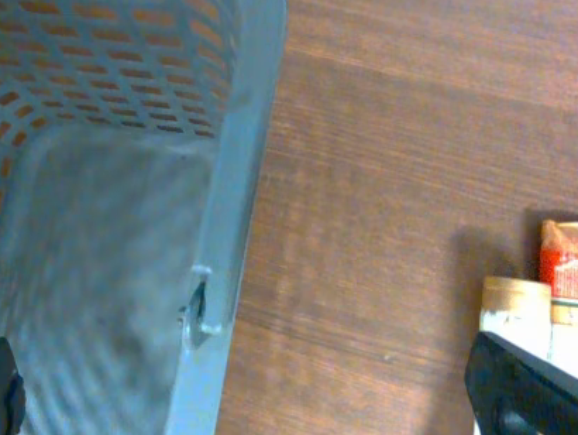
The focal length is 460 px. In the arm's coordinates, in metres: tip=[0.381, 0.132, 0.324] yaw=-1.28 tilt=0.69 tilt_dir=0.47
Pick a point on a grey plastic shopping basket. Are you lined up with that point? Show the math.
Grey plastic shopping basket: at (35, 79)
Where the gripper would land, going straight down: (296, 317)
Error right in the image ≈ -0.195 m
Error up in the image ≈ 0.181 m
Image right, in the arm's axes = (cos(yaw), sin(yaw)) = (cos(-1.28), sin(-1.28)) = (0.287, -0.958)
Image up, in the arm's axes = (-sin(yaw), cos(yaw)) = (0.958, 0.287)
Move = error right · image right + error up · image up = -0.195 · (0.287, -0.958) + 0.181 · (0.958, 0.287) = (0.117, 0.239) m
Goal = tip + move = (0.381, 0.132) + (0.117, 0.239) = (0.498, 0.371) m
Length of the move = √(0.117² + 0.239²) = 0.266 m
Lined up (within 0.02 m)? 0.266 ≥ 0.02, so no
